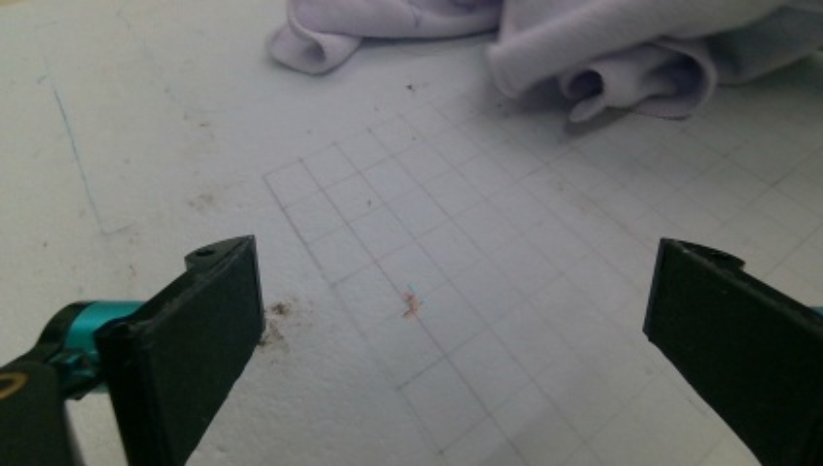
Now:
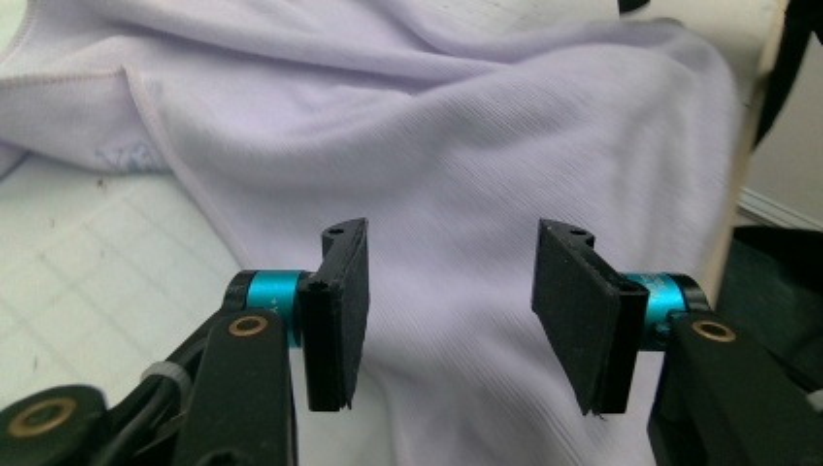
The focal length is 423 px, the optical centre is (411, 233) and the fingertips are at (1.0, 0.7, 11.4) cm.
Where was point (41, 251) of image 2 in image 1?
[369, 126]
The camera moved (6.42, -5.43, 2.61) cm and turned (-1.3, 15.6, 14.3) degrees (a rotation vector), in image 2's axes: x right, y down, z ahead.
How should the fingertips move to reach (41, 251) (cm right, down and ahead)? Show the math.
In image 1: (369, 126)
Lens distortion: small
Without the rotation = (369, 126) rotated by (1.3, -15.6, -14.3) degrees = (217, 137)
Disparity in x = 217 - 41 = 176 px
Pixels from centre = 217 - 411 = -194 px
Depth = (focal length * move right - pixels from centre * move ahead) / disparity = (423 * 6.42 - (-194) * 2.61) / 176 = (2715.66 - (-506.34)) / 176 = 3222 / 176 = 18.3 cm
Right of the camera ≈ -16.2 cm
Down from the camera ≈ 0.8 cm
From the fingertips = (right, down, depth) - fingertips = (-16.2, 0.8, 18.3) - (1.0, 0.7, 11.4) = (-17.2, 0.1, 6.9) cm
Would the fingertips close on that exact spot? no
